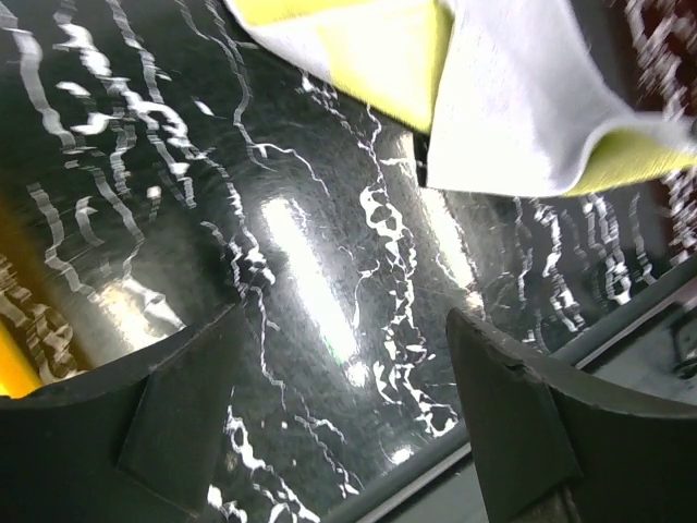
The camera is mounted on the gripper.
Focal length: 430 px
Find the depth of the spot at pixel column 672, row 387.
(1) 713 mm
(2) 420 mm
Answer: 2
camera to the spot at pixel column 379, row 32 distance pls
(1) 538 mm
(2) 279 mm
Answer: 2
Which object lies further away from the lens, the spot at pixel column 143, row 479 or the spot at pixel column 529, row 307?
(1) the spot at pixel column 143, row 479
(2) the spot at pixel column 529, row 307
Answer: 2
how much further back is the spot at pixel column 659, row 87 compared to the spot at pixel column 298, row 486
(1) 143 mm
(2) 38 mm
(3) 73 mm
(4) 19 mm
Answer: 3
